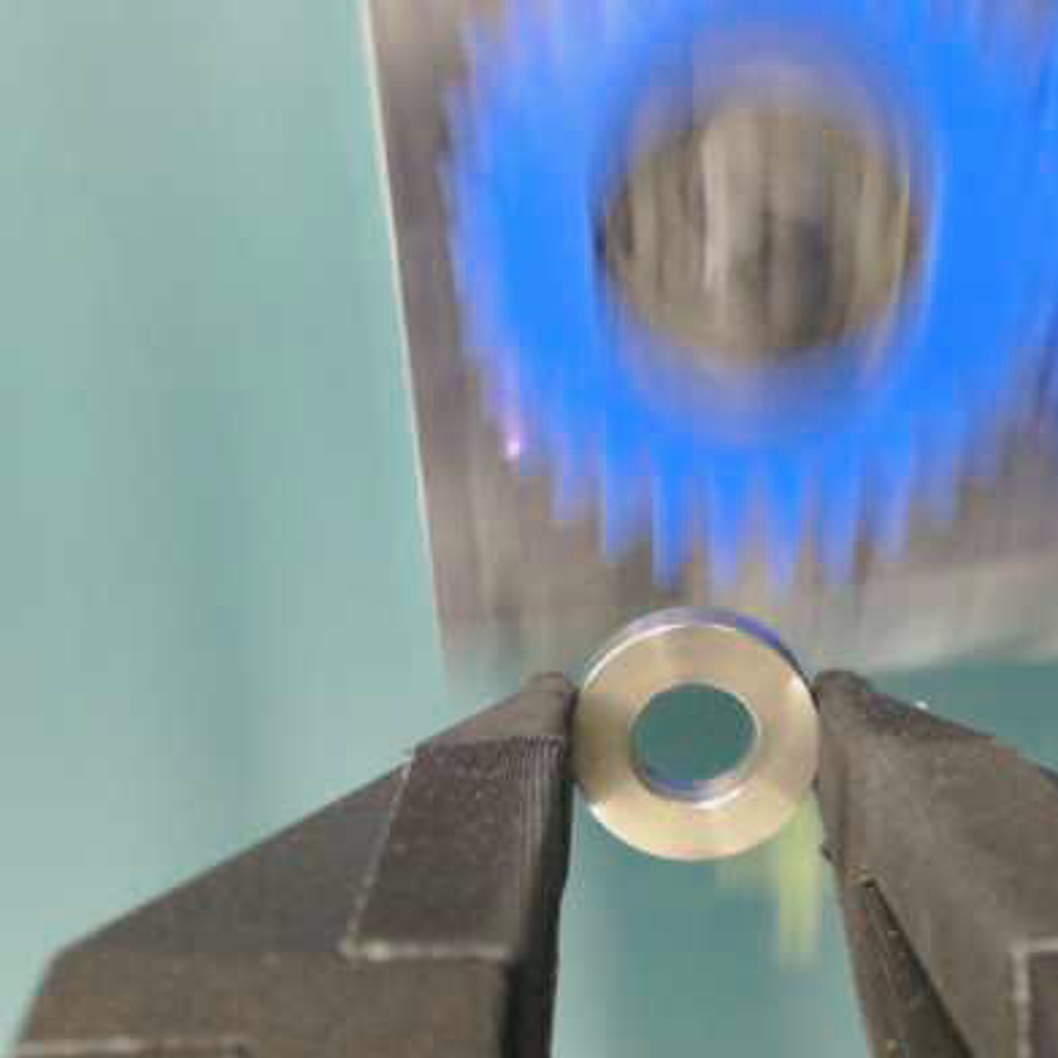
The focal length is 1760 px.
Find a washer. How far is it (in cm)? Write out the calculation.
Position in the image: (675, 648)
Edges: (695, 610), (695, 859)
Size in pixels = 859 - 610 = 249 px
Physical size: about 2.3 cm
Depth = focal length * physical size / size in pixels = 1760 * 2.3 / 249 = 16.3 cm
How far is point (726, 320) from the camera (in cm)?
18.9
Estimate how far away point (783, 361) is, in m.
0.190
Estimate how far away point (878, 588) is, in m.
0.234
